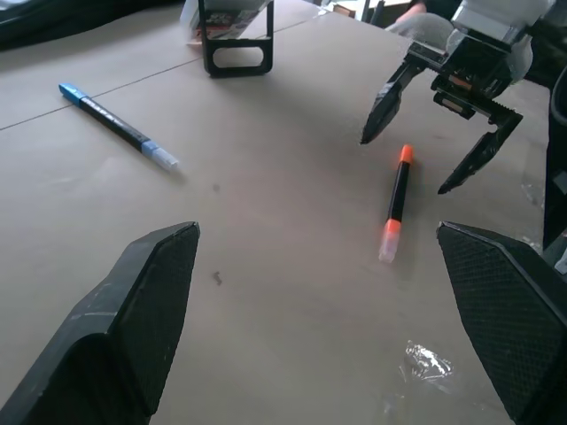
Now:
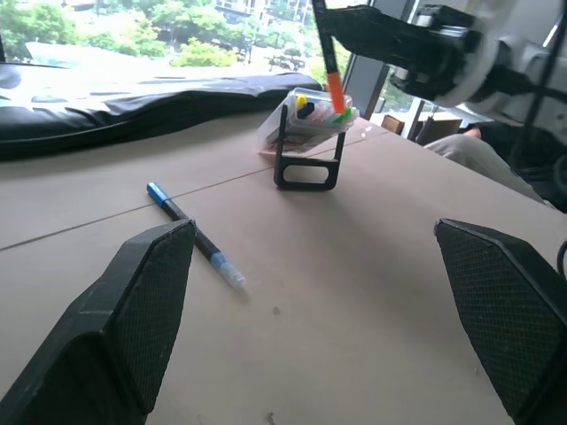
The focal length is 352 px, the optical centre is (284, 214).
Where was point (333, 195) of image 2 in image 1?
[271, 77]
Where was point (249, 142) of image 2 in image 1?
[175, 34]
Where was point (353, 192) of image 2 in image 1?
[293, 73]
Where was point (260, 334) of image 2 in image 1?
[199, 209]
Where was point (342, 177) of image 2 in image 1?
[278, 58]
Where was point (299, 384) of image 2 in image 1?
[240, 247]
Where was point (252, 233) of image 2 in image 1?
[185, 121]
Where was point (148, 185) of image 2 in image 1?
[60, 86]
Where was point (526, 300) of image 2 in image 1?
on the gripper
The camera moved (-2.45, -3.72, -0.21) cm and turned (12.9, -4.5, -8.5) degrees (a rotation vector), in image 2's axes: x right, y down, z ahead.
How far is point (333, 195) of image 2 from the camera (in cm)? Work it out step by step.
In image 1: (271, 77)
Lens distortion: small
With the camera's turn undone = (271, 77) rotated by (-12.9, 4.5, 8.5) degrees = (312, 163)
Disparity in y = 163 - 195 = -32 px
Pixels from centre = 163 - 214 = -51 px
Depth = (focal length · move down - pixels from centre · move ahead) / disparity = (352 · (-3.72) - (-51) · (-0.21)) / (-32) = (-1309.44 - 10.71) / (-32) = -1320.15 / (-32) = 41.3 cm
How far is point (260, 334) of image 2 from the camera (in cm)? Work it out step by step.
In image 1: (199, 209)
Lens distortion: small
With the camera's turn undone = (199, 209) rotated by (-12.9, 4.5, 8.5) degrees = (222, 278)
Disparity in y = 278 - 334 = -56 px
Pixels from centre = 278 - 214 = 64 px
Depth = (focal length · move down - pixels from centre · move ahead) / disparity = (352 · (-3.72) - 64 · (-0.21)) / (-56) = (-1309.44 - (-13.44)) / (-56) = -1296 / (-56) = 23.1 cm
